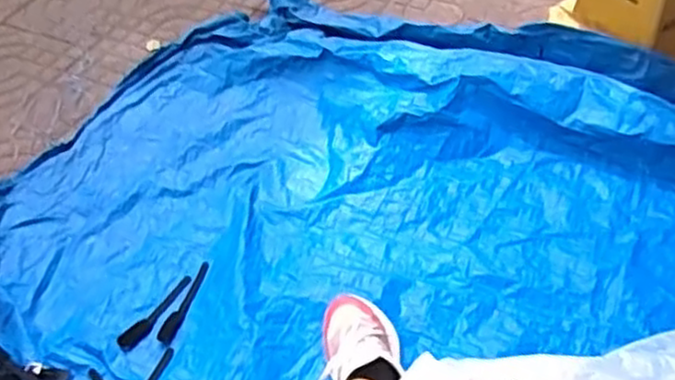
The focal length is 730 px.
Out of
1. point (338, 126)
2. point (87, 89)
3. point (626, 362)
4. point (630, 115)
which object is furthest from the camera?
point (87, 89)

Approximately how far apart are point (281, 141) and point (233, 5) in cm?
52.6

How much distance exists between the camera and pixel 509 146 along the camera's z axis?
1.228m

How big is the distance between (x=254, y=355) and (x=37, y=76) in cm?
84.6

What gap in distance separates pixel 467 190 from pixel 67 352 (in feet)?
2.117

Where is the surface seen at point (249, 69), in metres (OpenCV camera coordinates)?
(-0.169, -0.230, 1.403)

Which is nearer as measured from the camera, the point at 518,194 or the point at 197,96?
the point at 518,194

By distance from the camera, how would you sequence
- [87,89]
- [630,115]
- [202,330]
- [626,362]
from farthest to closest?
[87,89]
[630,115]
[202,330]
[626,362]

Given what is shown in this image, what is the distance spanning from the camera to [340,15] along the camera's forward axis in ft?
4.824

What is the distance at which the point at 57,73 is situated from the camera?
1.491m

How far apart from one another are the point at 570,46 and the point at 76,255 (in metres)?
0.910

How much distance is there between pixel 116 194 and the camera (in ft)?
4.024

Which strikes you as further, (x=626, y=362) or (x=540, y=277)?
(x=540, y=277)

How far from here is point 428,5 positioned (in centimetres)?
158.4

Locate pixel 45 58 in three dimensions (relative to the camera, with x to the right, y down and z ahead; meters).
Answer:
(-0.611, -0.275, 1.529)

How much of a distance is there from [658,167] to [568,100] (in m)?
0.179

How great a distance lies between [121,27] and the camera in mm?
1612

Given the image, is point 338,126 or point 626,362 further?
point 338,126

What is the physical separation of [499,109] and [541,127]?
75 millimetres

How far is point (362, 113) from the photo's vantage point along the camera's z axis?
1.276 meters

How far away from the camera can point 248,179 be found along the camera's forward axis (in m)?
1.224

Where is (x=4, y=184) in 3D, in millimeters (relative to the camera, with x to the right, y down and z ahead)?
(-556, -10, 1215)

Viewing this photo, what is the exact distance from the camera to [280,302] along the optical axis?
1.025 meters
